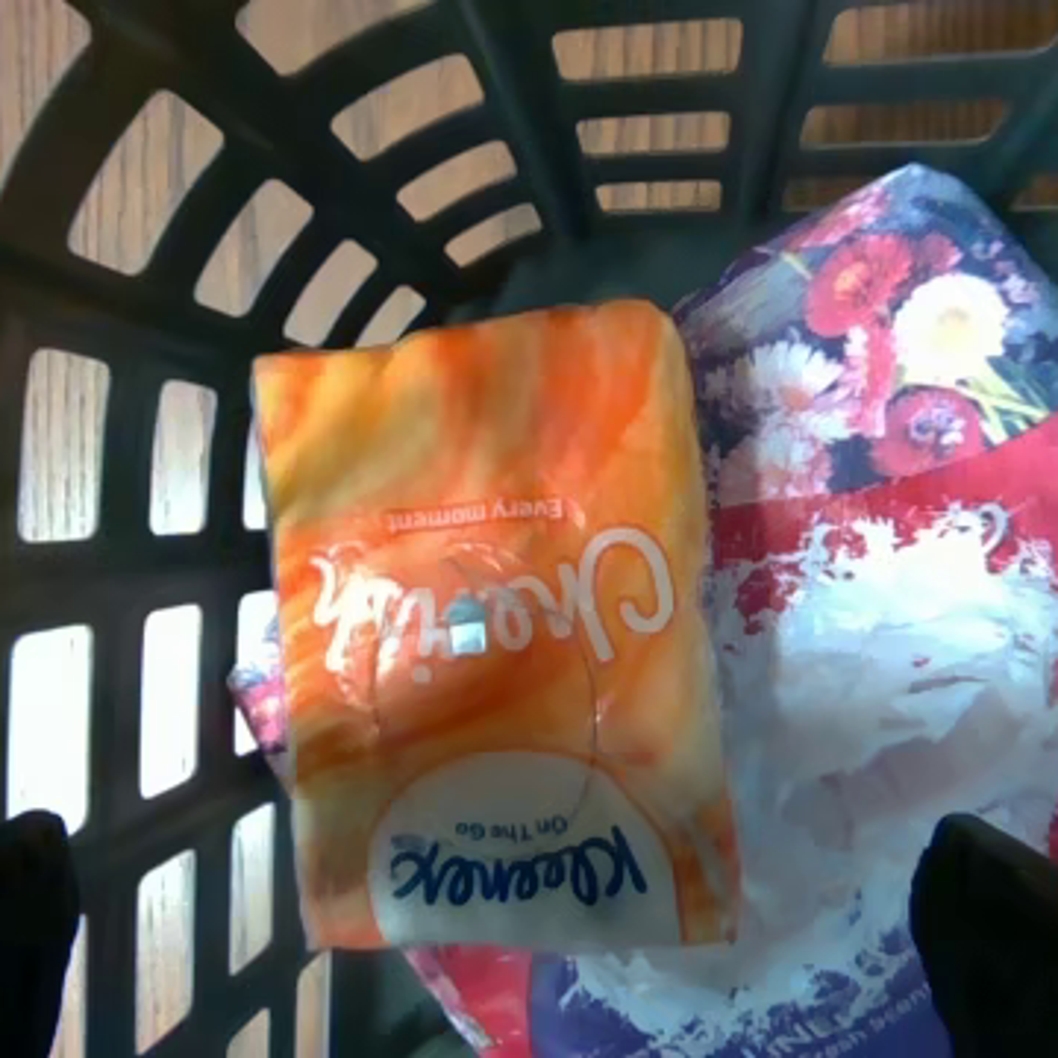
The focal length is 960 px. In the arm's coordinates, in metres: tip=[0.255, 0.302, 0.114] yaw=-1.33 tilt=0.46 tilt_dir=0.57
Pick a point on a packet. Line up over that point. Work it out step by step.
Packet: pixel (480, 451)
Spot straight below the gripper: (505, 815)
Gap right in the image ≈ -0.004 m
Gap up in the image ≈ 0.043 m
Image right, in the arm's axes = (cos(yaw), sin(yaw)) = (cos(-1.33), sin(-1.33)) = (0.238, -0.971)
Image up, in the arm's axes = (-sin(yaw), cos(yaw)) = (0.971, 0.238)
Move = gap right × image right + gap up × image up = -0.004 × (0.238, -0.971) + 0.043 × (0.971, 0.238) = (0.041, 0.014) m
Target = tip + move = (0.255, 0.302) + (0.041, 0.014) = (0.296, 0.316) m
Length of the move = √(0.041² + 0.014²) = 0.043 m
Lined up before the move (within 0.02 m)? 0.043 ≥ 0.02, so no
